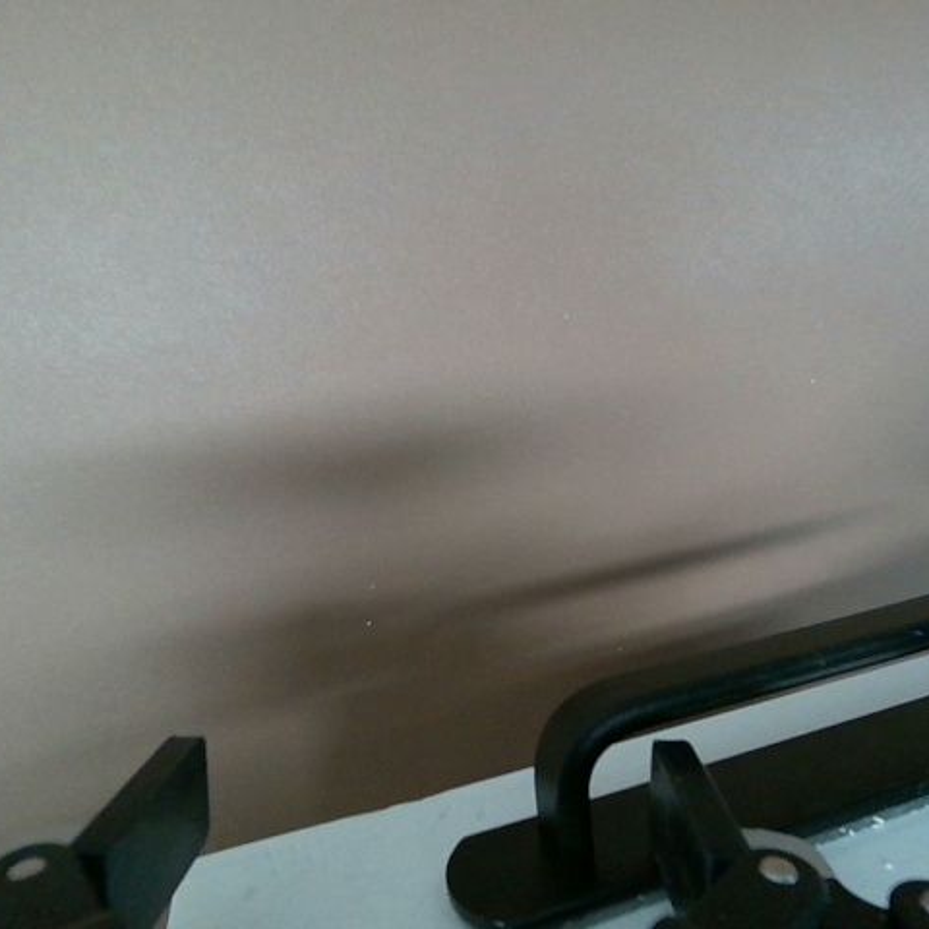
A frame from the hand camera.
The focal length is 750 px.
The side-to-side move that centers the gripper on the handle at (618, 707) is 1.5 inches right.
